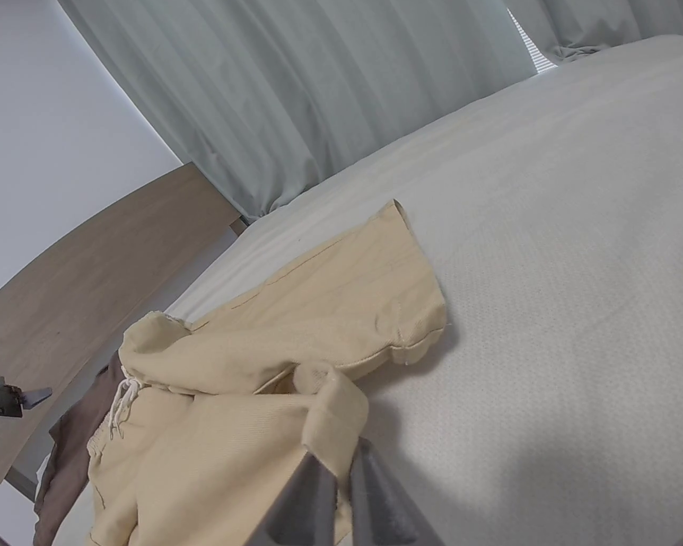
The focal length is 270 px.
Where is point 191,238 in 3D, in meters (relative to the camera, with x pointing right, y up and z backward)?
(-0.676, 0.162, -1.148)

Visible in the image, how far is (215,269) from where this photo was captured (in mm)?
909

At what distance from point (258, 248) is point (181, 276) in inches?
24.14

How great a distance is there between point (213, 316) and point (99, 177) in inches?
43.81

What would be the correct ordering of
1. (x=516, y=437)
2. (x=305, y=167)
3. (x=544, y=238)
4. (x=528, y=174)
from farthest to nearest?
(x=305, y=167) > (x=528, y=174) > (x=544, y=238) > (x=516, y=437)

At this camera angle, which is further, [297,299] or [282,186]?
[282,186]

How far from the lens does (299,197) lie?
1176mm

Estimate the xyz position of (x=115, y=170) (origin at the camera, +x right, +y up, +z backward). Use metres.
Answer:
(-1.017, 0.483, -0.995)

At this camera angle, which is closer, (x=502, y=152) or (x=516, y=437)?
(x=516, y=437)

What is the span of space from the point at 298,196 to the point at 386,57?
0.660 m

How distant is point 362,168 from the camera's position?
78.3 centimetres

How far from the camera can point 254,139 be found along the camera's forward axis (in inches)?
45.20

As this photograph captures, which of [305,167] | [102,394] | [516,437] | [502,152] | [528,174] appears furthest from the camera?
[305,167]

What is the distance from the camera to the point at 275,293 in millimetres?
303

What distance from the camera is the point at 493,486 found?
0.063 m

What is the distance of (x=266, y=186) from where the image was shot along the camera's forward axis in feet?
4.192

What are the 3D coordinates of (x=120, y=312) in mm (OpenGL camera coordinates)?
(-795, -129, -817)

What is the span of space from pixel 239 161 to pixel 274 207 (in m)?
0.281

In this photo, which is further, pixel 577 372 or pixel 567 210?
pixel 567 210

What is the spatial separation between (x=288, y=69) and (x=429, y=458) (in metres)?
1.267

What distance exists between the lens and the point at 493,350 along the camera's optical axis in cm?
10.4

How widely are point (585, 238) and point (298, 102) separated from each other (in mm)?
1174

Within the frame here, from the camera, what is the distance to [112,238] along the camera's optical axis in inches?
34.38
